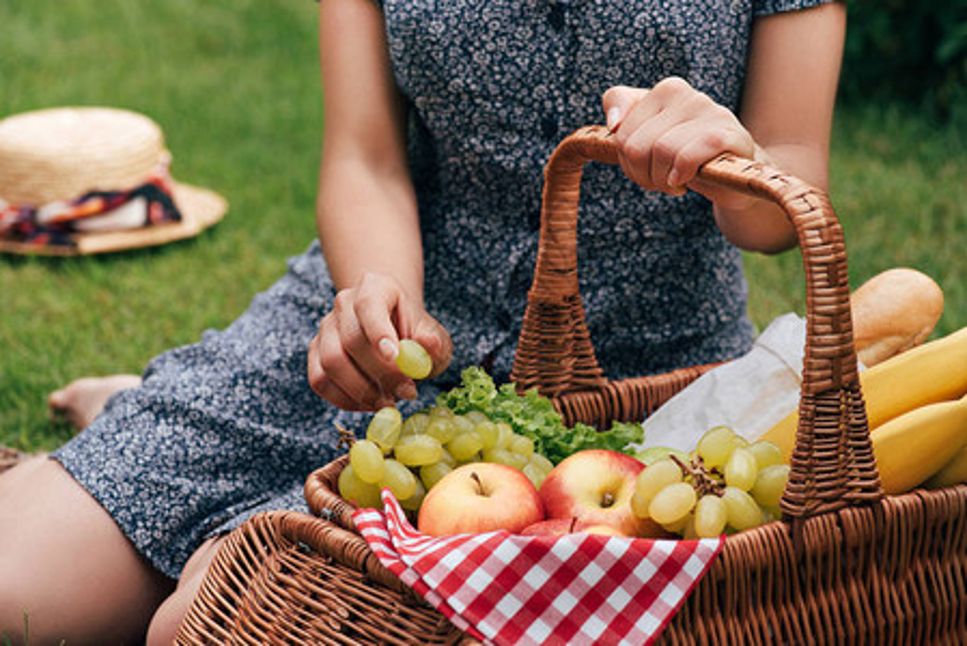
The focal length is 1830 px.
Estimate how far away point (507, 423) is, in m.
1.25
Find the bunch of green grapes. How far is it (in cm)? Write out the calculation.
Pixel: (429, 453)
Opposite edges: (343, 470), (530, 440)
Apparent size = √((530 - 343)² + (470 - 440)²) = 189 px
True size ≈ 12.3 cm
Distance = focal length · true size / apparent size = 1830 · 12.3 / 189 = 119.1 cm
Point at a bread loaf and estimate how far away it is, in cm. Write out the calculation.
Pixel: (894, 313)
Opposite edges: (858, 356), (929, 276)
Apparent size = √((929 - 858)² + (356 - 276)²) = 107 px
True size ≈ 7.8 cm
Distance = focal length · true size / apparent size = 1830 · 7.8 / 107 = 133.4 cm
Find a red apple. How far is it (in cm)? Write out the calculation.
Pixel: (481, 502)
Opposite edges: (421, 509), (539, 496)
Apparent size = √((539 - 421)² + (509 - 496)²) = 119 px
True size ≈ 7.4 cm
Distance = focal length · true size / apparent size = 1830 · 7.4 / 119 = 113.8 cm
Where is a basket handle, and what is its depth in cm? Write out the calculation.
Pixel: (825, 319)
Opposite edges: (541, 212), (869, 431)
Apparent size = √((869 - 541)² + (431 - 212)²) = 394 px
True size ≈ 23.4 cm
Distance = focal length · true size / apparent size = 1830 · 23.4 / 394 = 108.7 cm
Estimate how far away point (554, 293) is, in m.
1.32
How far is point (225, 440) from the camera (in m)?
1.47
